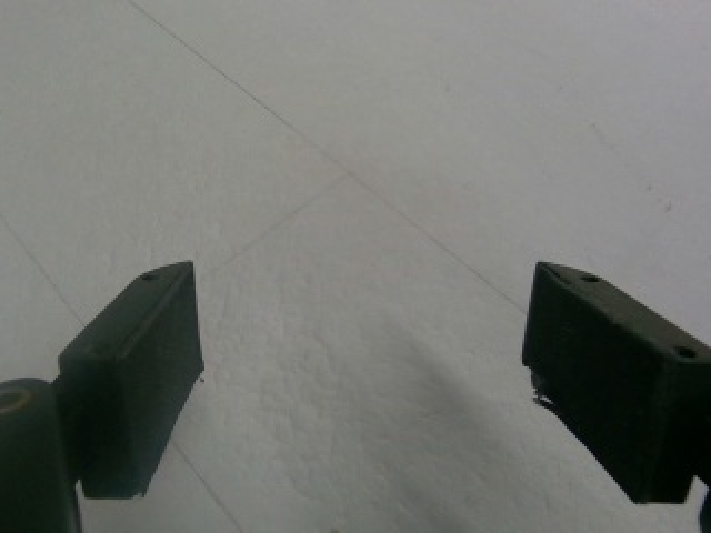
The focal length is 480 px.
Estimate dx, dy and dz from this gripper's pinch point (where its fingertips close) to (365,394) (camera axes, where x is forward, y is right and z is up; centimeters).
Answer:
(1.2, 0.2, -2.6)

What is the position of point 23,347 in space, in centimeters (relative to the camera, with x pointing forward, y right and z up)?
(11.9, -8.6, -2.1)

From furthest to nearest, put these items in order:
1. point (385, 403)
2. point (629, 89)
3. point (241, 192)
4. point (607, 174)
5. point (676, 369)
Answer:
point (629, 89), point (607, 174), point (241, 192), point (385, 403), point (676, 369)

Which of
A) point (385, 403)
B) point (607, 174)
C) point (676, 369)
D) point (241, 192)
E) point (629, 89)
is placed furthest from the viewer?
point (629, 89)

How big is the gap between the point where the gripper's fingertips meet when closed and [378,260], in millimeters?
35

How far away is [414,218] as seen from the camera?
156mm

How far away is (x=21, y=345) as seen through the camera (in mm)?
119

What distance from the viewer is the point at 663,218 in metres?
0.169

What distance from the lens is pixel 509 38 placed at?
0.702ft

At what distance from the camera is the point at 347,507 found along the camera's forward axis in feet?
0.362

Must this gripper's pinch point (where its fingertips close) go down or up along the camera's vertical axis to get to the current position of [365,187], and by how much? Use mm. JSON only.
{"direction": "up", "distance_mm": 32}

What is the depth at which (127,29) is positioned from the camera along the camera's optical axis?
0.189 meters

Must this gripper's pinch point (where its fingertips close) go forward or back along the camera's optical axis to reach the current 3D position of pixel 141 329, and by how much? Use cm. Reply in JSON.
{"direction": "back", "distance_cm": 4.3}

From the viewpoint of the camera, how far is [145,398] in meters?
0.070

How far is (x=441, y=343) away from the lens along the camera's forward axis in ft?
0.442

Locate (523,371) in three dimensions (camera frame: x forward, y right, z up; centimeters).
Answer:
(13.3, 4.5, -2.8)

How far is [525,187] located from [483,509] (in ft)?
0.340

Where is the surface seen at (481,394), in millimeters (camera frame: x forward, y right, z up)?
(128, 32, -33)

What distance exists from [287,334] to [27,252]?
80 mm

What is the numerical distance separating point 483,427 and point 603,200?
9.3cm

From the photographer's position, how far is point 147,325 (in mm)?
71

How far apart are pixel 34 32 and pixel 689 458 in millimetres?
240

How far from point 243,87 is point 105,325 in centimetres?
13.3

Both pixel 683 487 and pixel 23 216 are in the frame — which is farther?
pixel 23 216

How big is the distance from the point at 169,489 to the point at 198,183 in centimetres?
9.1

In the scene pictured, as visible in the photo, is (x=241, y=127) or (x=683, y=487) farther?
(x=241, y=127)

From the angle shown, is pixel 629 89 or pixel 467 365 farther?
pixel 629 89
